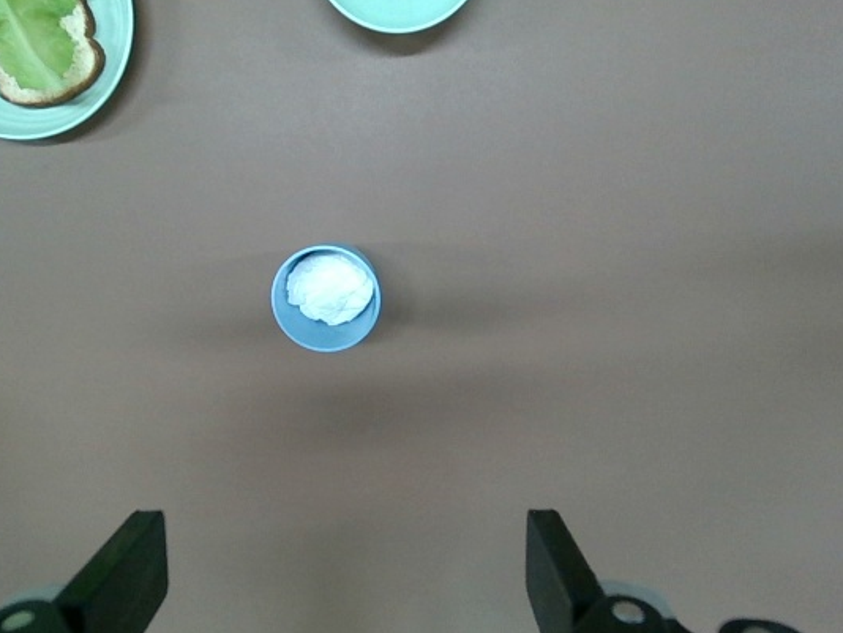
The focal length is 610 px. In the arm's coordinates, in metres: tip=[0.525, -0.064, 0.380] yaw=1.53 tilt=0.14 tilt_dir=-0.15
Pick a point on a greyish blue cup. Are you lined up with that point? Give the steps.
Greyish blue cup: pixel (327, 297)
Where the gripper would land: (381, 265)
Offset right in the image ≈ -0.044 m
Offset up in the image ≈ -0.017 m
Image right, in the arm's axes = (cos(yaw), sin(yaw)) = (cos(1.53), sin(1.53)) = (0.041, 0.999)
Image up, in the arm's axes = (-sin(yaw), cos(yaw)) = (-0.999, 0.041)
Move = offset right · image right + offset up · image up = -0.044 · (0.041, 0.999) + (-0.017) · (-0.999, 0.041) = (0.015, -0.045) m
Goal = tip + move = (0.525, -0.064) + (0.015, -0.045) = (0.540, -0.109) m
Length of the move = √(0.015² + (-0.045)²) = 0.047 m
Lined up (within 0.02 m)? 0.047 ≥ 0.02, so no
